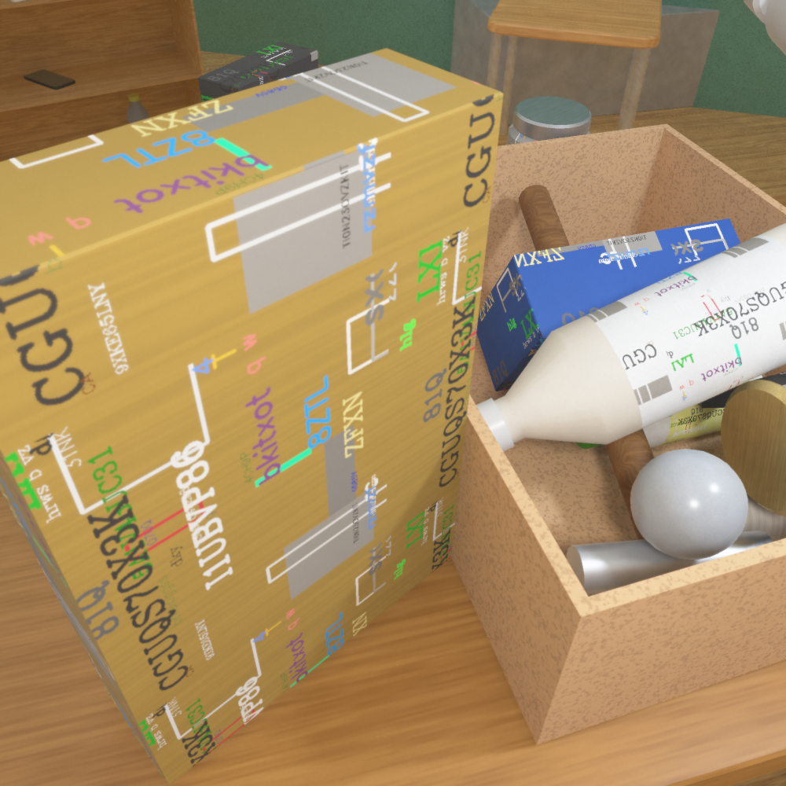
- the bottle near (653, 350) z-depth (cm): 37.6
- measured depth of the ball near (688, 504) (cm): 36.1
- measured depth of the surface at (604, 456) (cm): 51.3
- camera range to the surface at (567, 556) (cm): 41.4
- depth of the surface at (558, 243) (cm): 55.4
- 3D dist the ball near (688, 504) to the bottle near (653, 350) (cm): 7.7
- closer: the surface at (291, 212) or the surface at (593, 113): surface at (291, 212)
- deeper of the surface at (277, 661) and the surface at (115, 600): surface at (277, 661)
